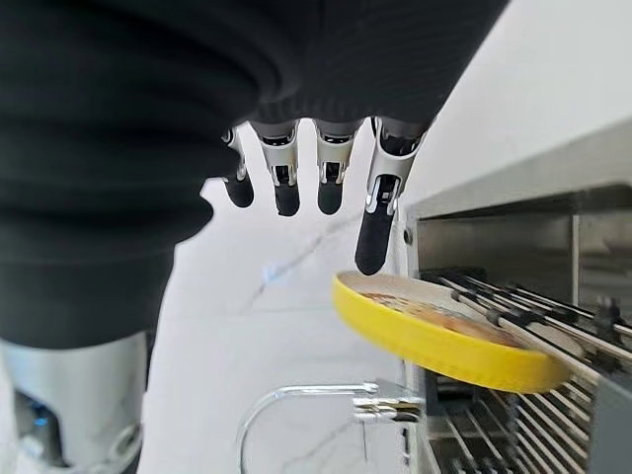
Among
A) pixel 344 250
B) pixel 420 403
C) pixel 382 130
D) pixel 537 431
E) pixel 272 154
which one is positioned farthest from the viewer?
pixel 344 250

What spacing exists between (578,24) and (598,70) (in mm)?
32

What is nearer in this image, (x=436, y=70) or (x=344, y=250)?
(x=436, y=70)

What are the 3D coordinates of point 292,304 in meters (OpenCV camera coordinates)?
(-0.014, 0.101, 0.612)

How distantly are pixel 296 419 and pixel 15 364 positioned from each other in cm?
67.5

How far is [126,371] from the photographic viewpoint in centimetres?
6.2

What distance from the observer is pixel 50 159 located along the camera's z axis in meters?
0.043

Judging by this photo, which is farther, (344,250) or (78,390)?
(344,250)

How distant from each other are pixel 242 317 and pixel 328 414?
26.5 cm

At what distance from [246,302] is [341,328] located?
0.195 metres

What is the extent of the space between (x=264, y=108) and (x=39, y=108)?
0.162 ft

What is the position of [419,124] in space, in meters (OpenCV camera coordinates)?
(0.035, -0.037, 0.090)

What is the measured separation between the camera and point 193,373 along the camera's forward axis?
2.125 ft

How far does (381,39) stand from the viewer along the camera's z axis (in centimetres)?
5.8

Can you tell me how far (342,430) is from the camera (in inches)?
25.13

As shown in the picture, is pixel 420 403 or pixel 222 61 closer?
pixel 222 61

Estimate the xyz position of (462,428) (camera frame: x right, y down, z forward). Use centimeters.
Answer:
(20.4, 21.8, 38.8)

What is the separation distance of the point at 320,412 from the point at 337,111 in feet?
2.180

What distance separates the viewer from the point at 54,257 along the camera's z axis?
4.8 cm

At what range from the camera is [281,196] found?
0.592 feet

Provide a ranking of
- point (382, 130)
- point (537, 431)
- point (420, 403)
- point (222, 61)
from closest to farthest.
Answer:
point (222, 61) → point (382, 130) → point (537, 431) → point (420, 403)

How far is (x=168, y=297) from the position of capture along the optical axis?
633mm

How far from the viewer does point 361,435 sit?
2.088 feet
